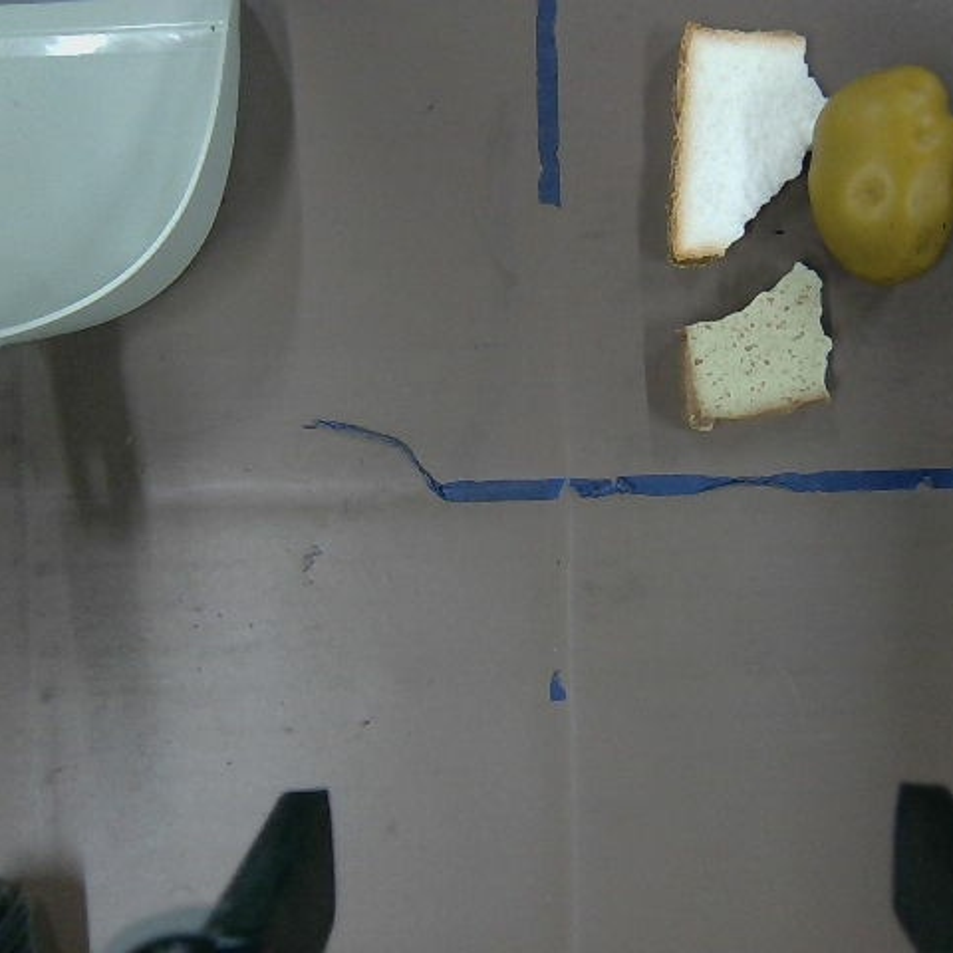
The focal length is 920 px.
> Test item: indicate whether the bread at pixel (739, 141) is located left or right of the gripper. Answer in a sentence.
Measured against the claw, the bread at pixel (739, 141) lies right.
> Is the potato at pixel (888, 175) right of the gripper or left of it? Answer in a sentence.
Relative to my fingers, the potato at pixel (888, 175) is on my right.
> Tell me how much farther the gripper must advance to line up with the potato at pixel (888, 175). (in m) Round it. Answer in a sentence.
The gripper's remaining advance to be level with the potato at pixel (888, 175) is 0.25 metres.
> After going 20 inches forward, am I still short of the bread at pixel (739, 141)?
No
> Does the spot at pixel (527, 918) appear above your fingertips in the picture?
No.
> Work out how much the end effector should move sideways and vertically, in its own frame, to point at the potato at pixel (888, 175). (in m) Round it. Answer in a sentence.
It's 0.13 metres to the right and 0.16 metres up in the gripper's frame.
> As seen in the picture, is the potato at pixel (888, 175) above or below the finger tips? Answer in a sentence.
In the picture, the potato at pixel (888, 175) is above the finger tips.
